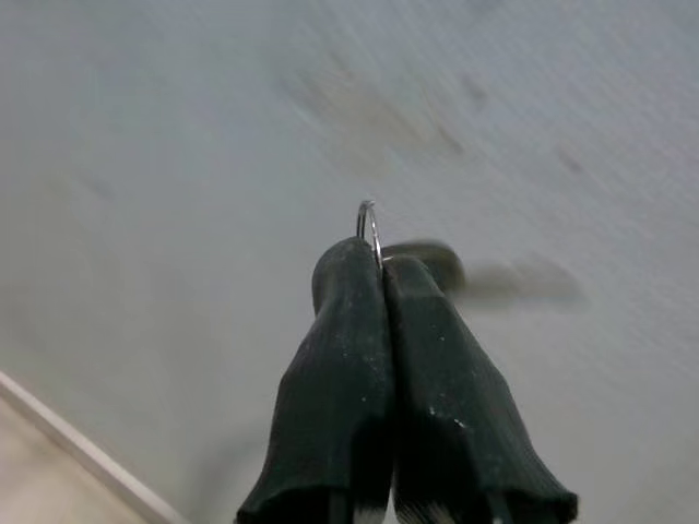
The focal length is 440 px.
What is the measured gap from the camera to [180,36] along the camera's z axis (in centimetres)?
26.4

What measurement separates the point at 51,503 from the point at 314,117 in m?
0.92

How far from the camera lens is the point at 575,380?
24.1 centimetres

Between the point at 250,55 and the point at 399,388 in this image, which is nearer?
the point at 399,388

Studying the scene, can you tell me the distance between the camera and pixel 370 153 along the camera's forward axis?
24.0 centimetres

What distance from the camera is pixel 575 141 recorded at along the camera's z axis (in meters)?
0.19

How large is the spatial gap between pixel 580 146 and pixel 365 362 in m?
0.17

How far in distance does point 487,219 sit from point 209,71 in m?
0.19

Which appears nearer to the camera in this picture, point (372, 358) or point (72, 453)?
point (372, 358)

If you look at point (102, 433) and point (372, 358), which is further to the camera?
point (102, 433)

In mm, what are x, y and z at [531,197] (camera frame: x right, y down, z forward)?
(86, -30, 209)

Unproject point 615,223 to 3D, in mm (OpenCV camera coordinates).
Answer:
(119, -16, 197)

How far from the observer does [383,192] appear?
9.70 inches

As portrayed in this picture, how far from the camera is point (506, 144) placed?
0.20m

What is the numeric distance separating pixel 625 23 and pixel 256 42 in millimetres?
175

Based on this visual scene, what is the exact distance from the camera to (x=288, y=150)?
0.868ft

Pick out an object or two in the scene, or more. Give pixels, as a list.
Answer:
- key ring (367, 224)

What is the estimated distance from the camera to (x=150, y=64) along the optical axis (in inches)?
11.30
